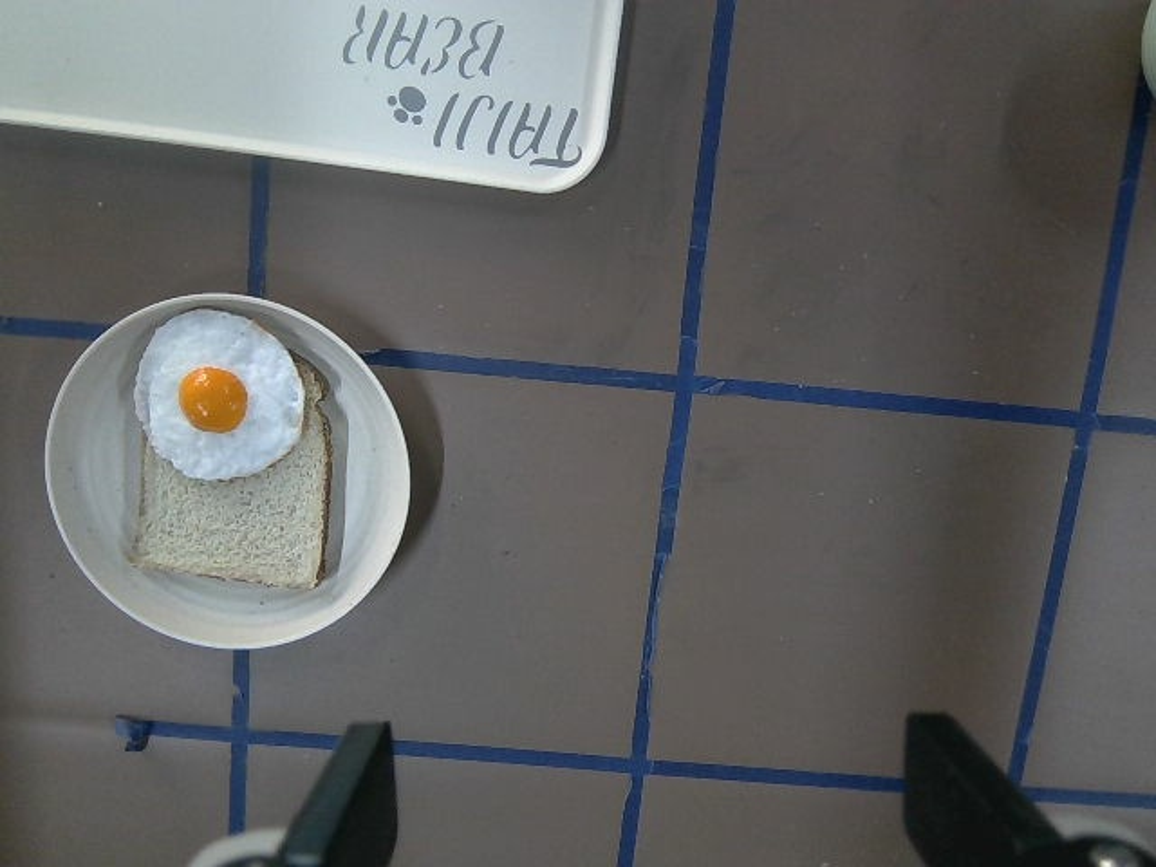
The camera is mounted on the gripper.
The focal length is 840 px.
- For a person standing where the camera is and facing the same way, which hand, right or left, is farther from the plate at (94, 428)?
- right
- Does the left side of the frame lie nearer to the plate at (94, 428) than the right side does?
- yes
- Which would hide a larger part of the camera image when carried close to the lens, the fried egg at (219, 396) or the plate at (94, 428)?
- the plate
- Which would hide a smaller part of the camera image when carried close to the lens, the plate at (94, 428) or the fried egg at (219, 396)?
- the fried egg
